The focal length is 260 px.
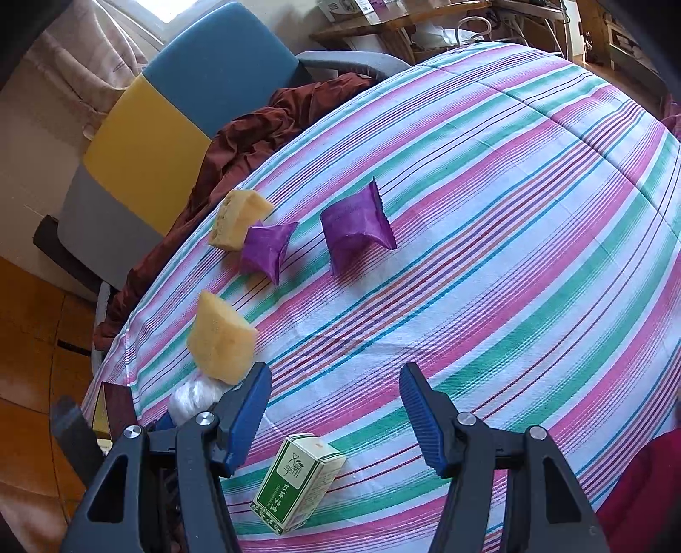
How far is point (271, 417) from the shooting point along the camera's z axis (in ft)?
0.611

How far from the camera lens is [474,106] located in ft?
0.637

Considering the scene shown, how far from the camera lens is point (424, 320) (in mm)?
159

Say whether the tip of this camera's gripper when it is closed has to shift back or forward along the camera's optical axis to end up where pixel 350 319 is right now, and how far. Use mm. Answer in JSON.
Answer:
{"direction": "forward", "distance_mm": 56}

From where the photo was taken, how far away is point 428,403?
0.083 metres

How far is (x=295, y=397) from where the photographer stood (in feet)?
0.602

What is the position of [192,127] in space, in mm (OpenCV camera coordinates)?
(-441, -524, 595)

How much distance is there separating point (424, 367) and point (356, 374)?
0.046m

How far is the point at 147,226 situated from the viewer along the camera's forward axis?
75.1 centimetres

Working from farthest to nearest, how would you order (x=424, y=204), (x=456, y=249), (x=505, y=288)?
(x=424, y=204) > (x=456, y=249) > (x=505, y=288)

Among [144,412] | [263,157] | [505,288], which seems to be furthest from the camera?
[263,157]

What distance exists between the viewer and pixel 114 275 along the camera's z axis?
0.814 metres

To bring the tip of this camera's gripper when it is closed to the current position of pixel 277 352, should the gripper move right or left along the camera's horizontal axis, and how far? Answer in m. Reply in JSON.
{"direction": "left", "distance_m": 0.047}

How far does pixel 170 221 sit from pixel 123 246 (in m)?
0.239

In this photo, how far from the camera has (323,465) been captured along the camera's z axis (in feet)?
0.414

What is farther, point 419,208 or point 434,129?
point 434,129

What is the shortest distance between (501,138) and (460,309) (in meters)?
0.170

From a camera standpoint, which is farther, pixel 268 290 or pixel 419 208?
pixel 268 290

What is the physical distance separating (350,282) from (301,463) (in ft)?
0.427

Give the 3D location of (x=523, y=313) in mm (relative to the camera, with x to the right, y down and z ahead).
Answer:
(114, 10, 128)

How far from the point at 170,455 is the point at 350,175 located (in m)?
0.253

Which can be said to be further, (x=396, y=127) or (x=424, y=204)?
(x=396, y=127)

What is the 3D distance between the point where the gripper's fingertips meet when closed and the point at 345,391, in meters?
0.047

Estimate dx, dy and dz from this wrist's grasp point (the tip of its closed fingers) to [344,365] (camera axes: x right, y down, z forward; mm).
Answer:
(5, 10, 46)

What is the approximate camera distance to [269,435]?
181 mm

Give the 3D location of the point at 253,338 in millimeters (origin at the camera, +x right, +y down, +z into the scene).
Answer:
(-66, 34, 204)
